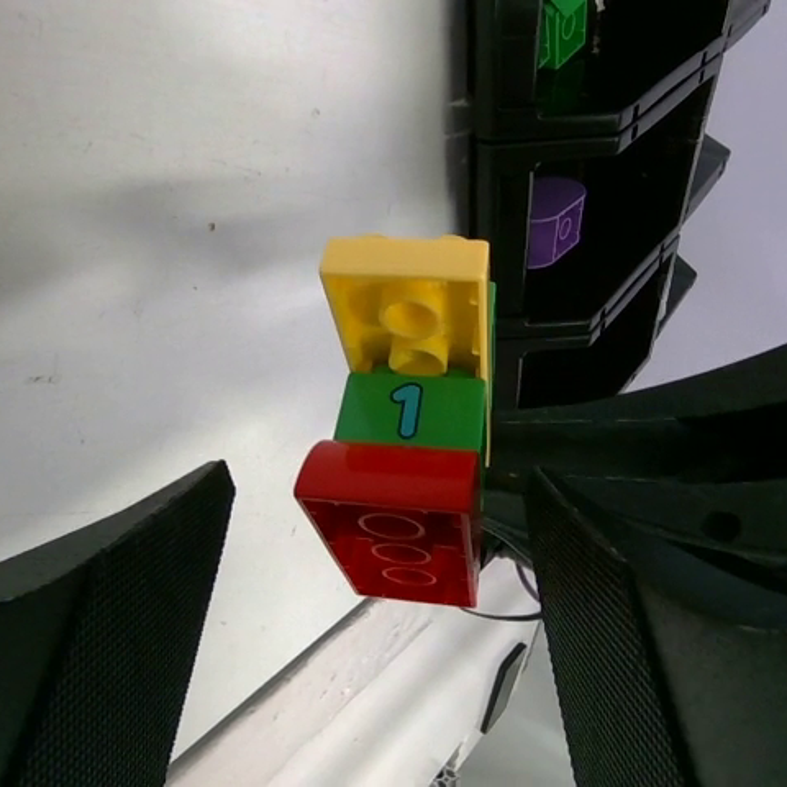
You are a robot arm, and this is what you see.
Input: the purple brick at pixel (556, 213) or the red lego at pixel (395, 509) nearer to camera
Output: Looks like the red lego.
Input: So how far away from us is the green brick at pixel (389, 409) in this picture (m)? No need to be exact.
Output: The camera is 0.14 meters from the green brick at pixel (389, 409).
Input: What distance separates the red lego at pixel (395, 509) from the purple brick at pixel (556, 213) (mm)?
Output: The distance is about 285 millimeters.
